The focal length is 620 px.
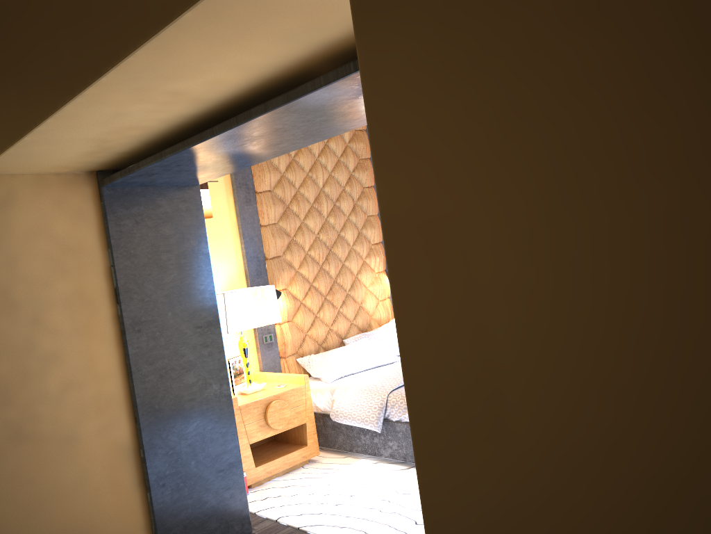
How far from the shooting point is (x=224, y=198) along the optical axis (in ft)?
17.1

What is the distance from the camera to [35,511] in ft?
9.64

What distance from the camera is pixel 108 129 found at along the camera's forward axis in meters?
2.45

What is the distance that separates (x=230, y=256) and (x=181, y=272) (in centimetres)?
171

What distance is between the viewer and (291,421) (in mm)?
4666

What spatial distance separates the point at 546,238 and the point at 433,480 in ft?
1.61

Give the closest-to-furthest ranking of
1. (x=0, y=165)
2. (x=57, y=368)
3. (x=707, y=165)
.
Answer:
1. (x=707, y=165)
2. (x=0, y=165)
3. (x=57, y=368)

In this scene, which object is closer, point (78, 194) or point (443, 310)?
point (443, 310)

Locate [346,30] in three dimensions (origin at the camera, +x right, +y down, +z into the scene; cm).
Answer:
(-3, -71, 174)

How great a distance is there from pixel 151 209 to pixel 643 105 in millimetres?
3042

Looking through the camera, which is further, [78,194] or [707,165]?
[78,194]

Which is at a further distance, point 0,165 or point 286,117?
point 0,165

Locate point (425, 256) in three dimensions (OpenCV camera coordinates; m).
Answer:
(0.12, -0.04, 1.05)

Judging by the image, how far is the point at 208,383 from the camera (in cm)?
359

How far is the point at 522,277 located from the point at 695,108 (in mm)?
317

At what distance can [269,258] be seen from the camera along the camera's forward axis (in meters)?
5.42

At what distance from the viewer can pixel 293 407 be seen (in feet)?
15.4

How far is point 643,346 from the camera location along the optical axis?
81 centimetres

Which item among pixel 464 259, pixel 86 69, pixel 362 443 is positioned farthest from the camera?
pixel 362 443

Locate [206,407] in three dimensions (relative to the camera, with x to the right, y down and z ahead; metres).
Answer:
(-0.86, 0.74, 3.57)

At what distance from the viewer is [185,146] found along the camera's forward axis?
2.59m

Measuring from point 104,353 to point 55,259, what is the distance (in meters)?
0.54

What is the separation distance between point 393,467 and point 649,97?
4.02 m
